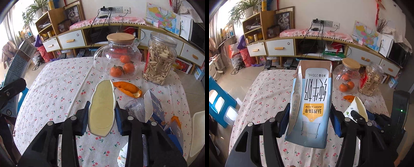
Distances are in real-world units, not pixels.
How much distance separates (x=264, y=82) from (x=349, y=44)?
78.9 centimetres

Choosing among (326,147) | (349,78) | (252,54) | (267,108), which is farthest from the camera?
(252,54)

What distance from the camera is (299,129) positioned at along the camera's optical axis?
0.271 feet

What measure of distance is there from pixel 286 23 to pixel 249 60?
85.9cm

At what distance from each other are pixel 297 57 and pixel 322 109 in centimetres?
89.7

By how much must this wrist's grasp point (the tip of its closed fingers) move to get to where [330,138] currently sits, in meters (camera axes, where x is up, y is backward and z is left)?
(-0.139, -0.079, -0.065)

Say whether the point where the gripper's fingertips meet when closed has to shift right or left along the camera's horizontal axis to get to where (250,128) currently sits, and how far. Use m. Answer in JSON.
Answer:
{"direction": "left", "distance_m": 0.060}

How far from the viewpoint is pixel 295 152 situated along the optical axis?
0.172 meters

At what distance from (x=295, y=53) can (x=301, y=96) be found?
821mm

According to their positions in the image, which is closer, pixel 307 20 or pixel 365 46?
pixel 365 46

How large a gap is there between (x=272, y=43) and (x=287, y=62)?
0.309 meters

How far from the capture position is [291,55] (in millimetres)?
849

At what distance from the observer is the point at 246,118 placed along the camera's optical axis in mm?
227

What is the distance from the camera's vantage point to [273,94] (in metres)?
0.320

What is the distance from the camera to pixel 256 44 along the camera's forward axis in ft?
2.490

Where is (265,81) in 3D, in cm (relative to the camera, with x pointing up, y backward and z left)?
(1.7, -37.7, 23.7)

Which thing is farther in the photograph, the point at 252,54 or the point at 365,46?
the point at 252,54

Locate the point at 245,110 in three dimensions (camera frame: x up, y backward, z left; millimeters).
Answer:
(-114, -256, 292)

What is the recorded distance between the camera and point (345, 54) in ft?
2.366

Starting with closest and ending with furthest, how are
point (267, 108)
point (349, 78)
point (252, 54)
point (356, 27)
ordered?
1. point (267, 108)
2. point (349, 78)
3. point (356, 27)
4. point (252, 54)

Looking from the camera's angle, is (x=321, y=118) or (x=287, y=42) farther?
(x=287, y=42)

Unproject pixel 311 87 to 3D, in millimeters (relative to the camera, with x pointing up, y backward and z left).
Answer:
(-3, -103, -2)

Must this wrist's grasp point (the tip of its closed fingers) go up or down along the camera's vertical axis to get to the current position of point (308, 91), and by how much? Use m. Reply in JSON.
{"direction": "up", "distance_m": 0.026}

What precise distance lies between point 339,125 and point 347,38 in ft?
2.746

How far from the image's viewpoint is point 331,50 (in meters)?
0.767

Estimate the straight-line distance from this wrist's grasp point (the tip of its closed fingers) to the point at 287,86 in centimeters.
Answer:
24.9

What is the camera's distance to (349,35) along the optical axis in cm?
76.8
